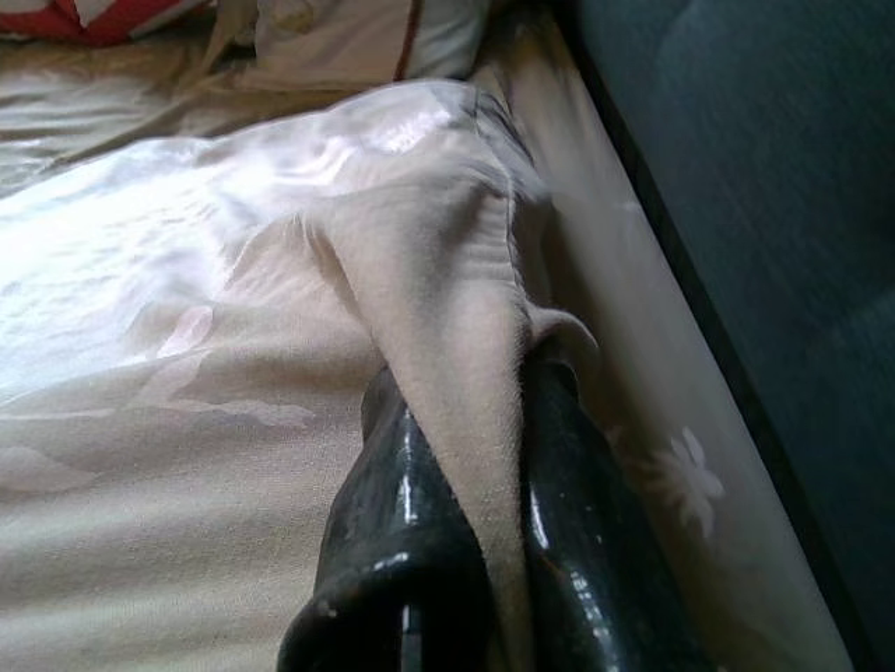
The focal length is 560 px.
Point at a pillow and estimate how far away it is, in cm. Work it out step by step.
Pixel: (312, 42)
Opposite edges: (255, 44), (477, 44)
Span in pixels = 477 - 255 = 222 px
True span ~ 27.9 cm
Distance from the camera = focal length * true span / span in pixels = 560 * 27.9 / 222 = 70.4 cm
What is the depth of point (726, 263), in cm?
36.2
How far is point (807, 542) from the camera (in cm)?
32.2
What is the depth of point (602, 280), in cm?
48.1
